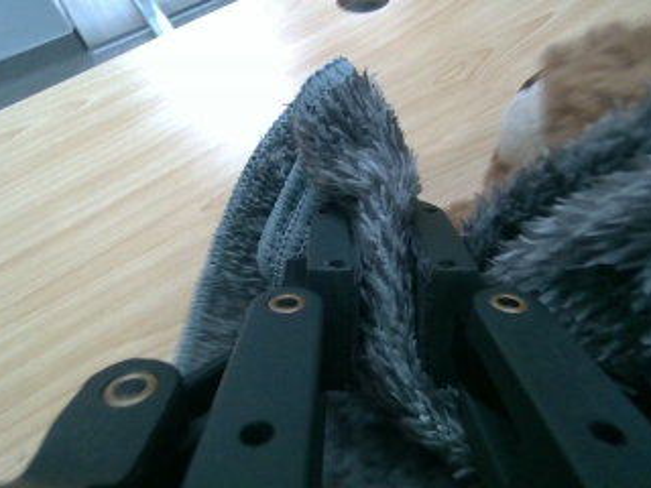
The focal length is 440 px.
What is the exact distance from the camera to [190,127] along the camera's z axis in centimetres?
34.4

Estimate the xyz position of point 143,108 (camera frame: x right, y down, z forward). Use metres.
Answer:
(-0.147, -0.110, 0.363)

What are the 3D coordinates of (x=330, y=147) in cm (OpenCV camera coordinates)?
(0.1, -2.3, 10.7)

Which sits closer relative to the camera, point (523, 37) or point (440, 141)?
point (440, 141)

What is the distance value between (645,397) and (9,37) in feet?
6.360

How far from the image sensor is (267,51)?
1.255ft

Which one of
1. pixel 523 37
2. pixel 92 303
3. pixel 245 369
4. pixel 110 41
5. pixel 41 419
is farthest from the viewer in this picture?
pixel 110 41

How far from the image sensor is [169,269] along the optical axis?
0.904ft

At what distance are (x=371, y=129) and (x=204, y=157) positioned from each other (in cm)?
24.0

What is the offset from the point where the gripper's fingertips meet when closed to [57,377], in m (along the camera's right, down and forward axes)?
(-0.156, 0.078, 0.140)

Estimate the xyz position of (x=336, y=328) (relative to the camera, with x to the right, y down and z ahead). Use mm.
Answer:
(2, 16, 85)

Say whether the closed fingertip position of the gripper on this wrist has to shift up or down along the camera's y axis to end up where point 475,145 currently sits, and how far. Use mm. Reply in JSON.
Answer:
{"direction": "up", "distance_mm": 63}

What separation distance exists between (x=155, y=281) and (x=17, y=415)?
9.6cm

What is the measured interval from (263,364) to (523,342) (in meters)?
0.038

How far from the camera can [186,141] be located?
0.335m

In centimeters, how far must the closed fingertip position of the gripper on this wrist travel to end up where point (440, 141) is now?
21.7

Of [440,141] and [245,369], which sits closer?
[245,369]

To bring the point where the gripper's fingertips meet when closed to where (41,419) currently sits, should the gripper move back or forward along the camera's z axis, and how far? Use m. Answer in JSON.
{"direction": "forward", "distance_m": 0.128}

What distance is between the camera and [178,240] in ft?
0.941

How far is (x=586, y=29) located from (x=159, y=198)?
1.174 feet

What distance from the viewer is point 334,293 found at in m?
0.085

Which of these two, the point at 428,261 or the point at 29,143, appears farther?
the point at 29,143

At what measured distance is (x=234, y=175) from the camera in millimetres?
310

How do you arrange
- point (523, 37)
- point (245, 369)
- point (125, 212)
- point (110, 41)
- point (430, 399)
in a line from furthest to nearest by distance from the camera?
point (110, 41)
point (523, 37)
point (125, 212)
point (430, 399)
point (245, 369)

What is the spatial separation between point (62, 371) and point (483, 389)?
0.818 ft

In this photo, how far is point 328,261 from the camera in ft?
0.285

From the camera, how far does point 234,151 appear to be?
323 mm
